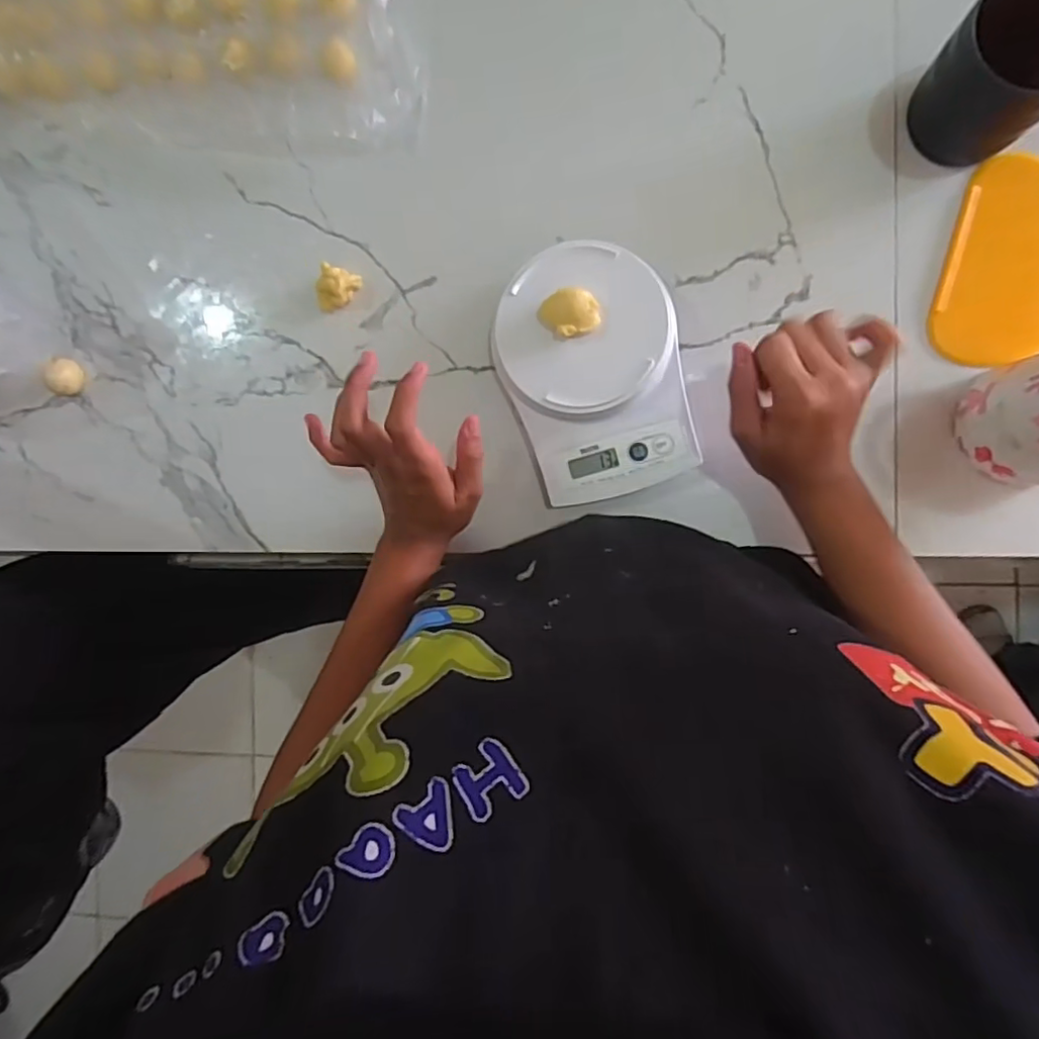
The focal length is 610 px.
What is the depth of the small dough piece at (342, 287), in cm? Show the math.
Edge pixels: (327, 262), (327, 312)
Physical span ≈ 4.1 cm
Apparent span = 312 - 262 = 50 px
Distance = focal length × physical span / apparent span = 610 × 4.1 / 50 = 50.0 cm
